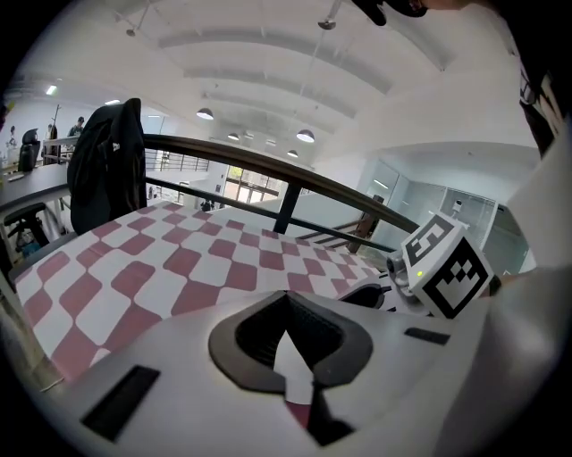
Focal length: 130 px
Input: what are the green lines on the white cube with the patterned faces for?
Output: The patterns on the white cube are black, not green, and they look like fiducial markers.
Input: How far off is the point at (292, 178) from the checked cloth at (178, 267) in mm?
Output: 473
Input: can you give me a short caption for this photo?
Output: A fisheye view from a gripper over a checkered table beside a railing in a bright white hall.
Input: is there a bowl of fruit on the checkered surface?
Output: no, there isn't
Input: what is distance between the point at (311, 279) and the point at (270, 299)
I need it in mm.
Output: 276
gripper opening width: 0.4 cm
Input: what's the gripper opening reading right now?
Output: The gripper opening width reads 0.4 cm.
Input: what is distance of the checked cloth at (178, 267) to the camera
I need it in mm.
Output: 219
